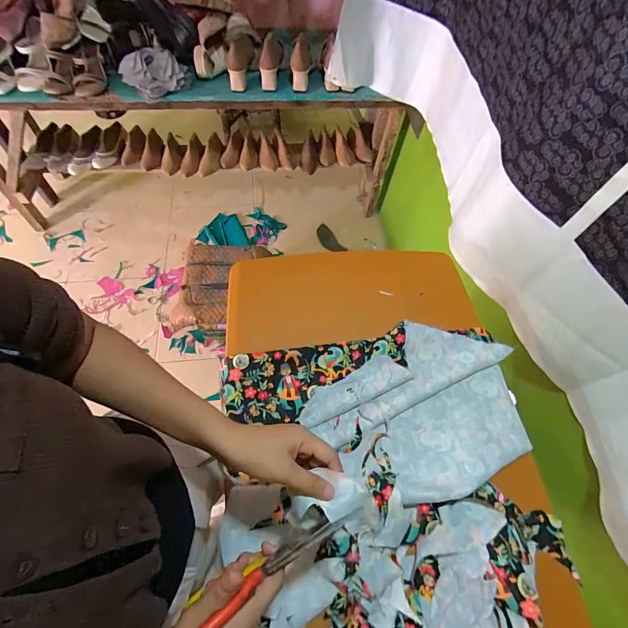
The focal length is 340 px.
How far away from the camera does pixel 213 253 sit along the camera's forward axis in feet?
3.961

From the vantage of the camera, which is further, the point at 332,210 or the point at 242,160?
the point at 332,210

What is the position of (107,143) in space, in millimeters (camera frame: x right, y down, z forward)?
(-879, -726, 1437)

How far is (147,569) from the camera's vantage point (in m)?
0.292

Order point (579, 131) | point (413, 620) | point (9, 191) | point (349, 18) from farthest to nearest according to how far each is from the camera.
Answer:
1. point (9, 191)
2. point (349, 18)
3. point (579, 131)
4. point (413, 620)

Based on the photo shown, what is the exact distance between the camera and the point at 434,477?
513mm

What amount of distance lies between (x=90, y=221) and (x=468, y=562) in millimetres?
1796

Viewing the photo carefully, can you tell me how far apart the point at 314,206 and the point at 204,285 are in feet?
2.896

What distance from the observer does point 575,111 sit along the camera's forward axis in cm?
51.0

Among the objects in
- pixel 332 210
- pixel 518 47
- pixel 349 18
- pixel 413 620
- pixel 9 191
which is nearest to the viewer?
pixel 413 620

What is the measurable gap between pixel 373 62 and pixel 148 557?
4.225ft

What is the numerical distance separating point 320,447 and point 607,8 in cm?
68.7

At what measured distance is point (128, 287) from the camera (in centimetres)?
141.7

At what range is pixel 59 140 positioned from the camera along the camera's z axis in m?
1.392

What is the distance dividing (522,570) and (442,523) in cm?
10.9

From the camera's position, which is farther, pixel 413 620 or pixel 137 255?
pixel 137 255

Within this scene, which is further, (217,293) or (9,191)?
(9,191)

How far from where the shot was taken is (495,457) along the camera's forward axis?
52.4cm

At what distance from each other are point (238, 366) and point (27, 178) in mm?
1325

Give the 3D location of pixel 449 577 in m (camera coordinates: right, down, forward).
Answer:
(0.187, 0.363, 0.466)

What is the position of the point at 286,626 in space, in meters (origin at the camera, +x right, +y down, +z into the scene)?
(-0.034, 0.383, 0.414)

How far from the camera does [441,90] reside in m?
1.019

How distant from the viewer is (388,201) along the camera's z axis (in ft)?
5.261
